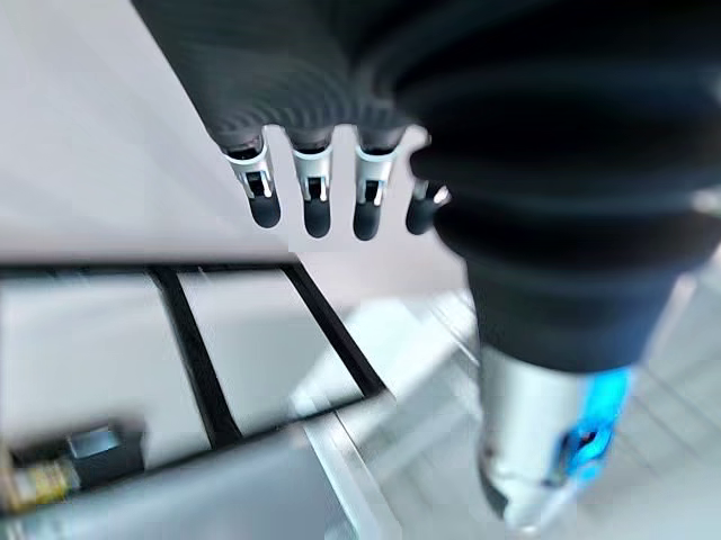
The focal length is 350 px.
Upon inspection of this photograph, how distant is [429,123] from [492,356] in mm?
50

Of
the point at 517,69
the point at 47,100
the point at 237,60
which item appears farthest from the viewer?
the point at 47,100

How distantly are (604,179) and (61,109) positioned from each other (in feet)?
1.265

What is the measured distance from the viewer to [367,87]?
65 mm

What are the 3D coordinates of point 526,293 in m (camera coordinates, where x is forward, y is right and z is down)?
(0.065, 0.029, 0.000)

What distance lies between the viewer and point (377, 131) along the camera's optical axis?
8.1 centimetres

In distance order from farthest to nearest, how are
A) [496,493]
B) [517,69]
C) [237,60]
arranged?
[496,493] > [237,60] > [517,69]

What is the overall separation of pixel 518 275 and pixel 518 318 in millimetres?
12

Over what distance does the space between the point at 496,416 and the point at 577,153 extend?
0.248 ft

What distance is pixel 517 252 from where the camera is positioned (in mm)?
62

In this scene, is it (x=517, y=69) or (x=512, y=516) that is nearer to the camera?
(x=517, y=69)

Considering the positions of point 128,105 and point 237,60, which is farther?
point 128,105

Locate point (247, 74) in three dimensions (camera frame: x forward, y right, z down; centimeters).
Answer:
(6.7, -2.3, -4.1)

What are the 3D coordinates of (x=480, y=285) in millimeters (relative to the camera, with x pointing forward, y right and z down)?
(70, 22, -1)

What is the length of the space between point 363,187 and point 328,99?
0.108 metres

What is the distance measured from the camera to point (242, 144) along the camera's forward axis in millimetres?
103

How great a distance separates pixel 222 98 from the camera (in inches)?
2.93

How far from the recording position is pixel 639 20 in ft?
0.107

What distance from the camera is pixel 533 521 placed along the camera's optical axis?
156 mm

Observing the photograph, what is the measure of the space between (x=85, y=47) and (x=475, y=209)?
34.5 cm

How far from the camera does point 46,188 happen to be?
0.319 m

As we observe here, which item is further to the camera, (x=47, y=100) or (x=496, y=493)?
(x=47, y=100)

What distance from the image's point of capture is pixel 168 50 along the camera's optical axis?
2.71 inches
